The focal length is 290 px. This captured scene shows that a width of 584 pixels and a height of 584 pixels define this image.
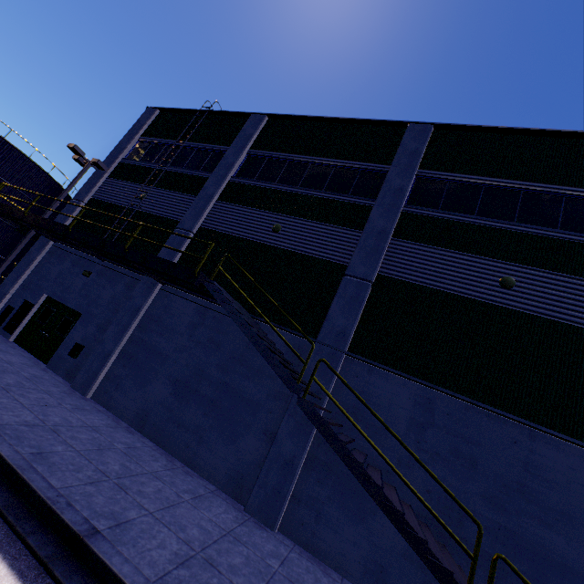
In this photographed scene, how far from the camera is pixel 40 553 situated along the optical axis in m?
4.14

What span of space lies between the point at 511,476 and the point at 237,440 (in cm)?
704

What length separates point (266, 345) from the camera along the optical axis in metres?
7.11

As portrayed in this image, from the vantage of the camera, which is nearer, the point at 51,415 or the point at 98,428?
the point at 51,415

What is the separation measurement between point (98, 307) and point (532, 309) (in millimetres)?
15663

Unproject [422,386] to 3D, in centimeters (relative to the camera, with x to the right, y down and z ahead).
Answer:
(361, 263, 812)

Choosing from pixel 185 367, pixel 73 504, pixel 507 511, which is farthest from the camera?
pixel 185 367

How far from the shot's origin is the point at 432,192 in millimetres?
10852

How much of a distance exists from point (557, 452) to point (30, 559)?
10.2 metres

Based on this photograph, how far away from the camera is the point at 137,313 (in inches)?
454

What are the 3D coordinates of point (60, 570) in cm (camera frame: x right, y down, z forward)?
(-319, 384, 403)

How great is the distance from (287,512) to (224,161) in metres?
14.1

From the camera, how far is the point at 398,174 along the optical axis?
11.2 metres

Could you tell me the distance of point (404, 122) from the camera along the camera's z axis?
12211 mm

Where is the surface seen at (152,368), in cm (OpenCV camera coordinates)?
(-503, 275, 1055)

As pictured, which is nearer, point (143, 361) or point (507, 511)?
point (507, 511)

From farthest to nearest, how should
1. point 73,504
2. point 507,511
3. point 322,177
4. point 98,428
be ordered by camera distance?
point 322,177 > point 98,428 > point 507,511 > point 73,504

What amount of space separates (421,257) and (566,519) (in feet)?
23.5

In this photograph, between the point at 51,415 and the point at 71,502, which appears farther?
the point at 51,415

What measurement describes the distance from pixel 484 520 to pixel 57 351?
50.3ft

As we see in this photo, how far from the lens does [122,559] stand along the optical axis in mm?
4387

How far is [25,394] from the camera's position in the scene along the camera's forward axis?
8422mm

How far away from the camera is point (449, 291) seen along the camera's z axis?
9023mm
